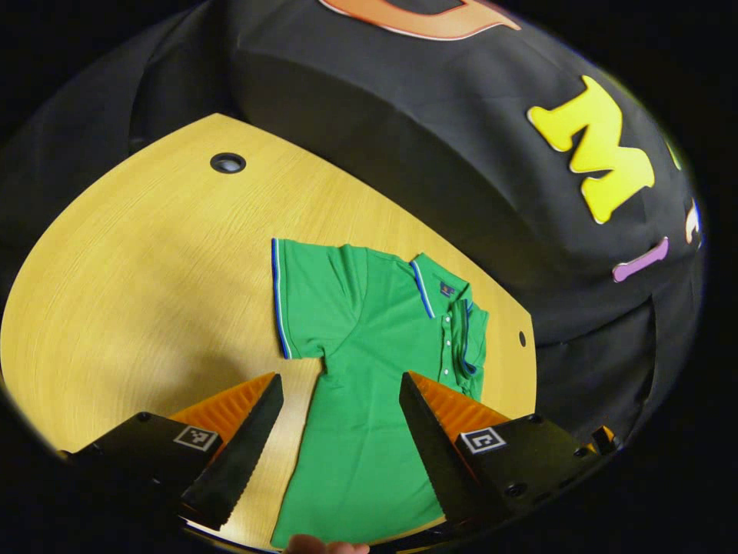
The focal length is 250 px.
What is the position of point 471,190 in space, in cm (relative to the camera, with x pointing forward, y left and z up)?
(39.6, -19.0, 17.8)

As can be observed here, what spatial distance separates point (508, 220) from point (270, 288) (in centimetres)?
46.0

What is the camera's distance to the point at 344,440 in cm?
19.1

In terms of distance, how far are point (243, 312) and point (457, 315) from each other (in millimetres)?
325

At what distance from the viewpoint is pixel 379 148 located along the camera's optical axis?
0.362 meters

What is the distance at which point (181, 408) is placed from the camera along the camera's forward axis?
0.123 metres

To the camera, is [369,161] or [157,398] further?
[369,161]

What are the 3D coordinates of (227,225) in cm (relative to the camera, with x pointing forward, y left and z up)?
(23.3, 15.4, 6.6)

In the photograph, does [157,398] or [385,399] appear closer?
[157,398]

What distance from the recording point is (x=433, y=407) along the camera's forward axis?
0.101 meters

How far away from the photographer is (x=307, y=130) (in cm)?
34.3

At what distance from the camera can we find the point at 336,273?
0.972 feet

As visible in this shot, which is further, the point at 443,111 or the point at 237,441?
the point at 443,111

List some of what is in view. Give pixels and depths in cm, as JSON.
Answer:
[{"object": "wooden table", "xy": [151, 292], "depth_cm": 15.1}, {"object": "green polo shirt", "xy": [366, 362], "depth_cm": 25.6}]

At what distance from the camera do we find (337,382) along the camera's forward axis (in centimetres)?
22.2

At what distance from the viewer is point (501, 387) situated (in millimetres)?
410

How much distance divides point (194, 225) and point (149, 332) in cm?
13.5

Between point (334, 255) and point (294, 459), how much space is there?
0.880ft
